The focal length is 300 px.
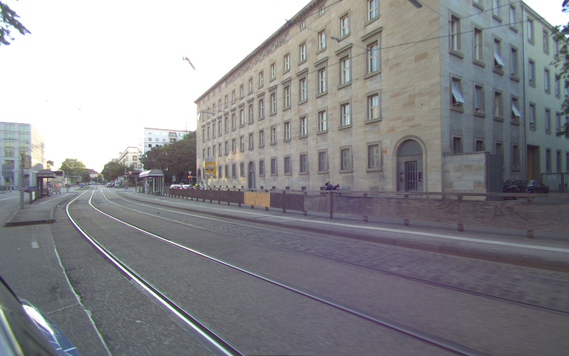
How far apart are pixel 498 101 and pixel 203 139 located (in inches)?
2126

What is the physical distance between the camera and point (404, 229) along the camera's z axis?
8.22 meters

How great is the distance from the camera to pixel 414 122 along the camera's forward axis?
21910 millimetres

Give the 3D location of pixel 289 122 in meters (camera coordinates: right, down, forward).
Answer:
(1.17, -6.46, 36.01)

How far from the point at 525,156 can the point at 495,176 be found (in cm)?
1301

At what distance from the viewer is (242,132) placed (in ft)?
157

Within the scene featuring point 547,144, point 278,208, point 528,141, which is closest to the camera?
point 278,208

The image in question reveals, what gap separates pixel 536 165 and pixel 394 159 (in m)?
18.3

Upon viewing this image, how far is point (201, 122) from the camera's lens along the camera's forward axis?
6647 cm

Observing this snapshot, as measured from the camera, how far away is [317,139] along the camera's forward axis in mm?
31519

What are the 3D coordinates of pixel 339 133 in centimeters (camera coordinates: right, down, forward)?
(579, -406, 2866)

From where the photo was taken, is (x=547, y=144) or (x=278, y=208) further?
(x=547, y=144)

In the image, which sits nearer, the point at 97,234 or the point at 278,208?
the point at 97,234

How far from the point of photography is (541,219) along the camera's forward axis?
6.50m

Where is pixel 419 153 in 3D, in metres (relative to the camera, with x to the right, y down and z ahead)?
(10.26, -1.66, 21.80)

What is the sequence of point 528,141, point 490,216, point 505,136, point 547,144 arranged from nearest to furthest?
point 490,216
point 505,136
point 528,141
point 547,144

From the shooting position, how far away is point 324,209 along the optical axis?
36.1ft

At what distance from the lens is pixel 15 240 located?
8446mm

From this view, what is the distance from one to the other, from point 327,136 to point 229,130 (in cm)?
2634

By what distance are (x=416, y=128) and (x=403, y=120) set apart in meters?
1.29

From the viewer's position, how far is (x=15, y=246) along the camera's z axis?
7.34 metres

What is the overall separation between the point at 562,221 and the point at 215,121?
56730 millimetres

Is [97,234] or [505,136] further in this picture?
[505,136]
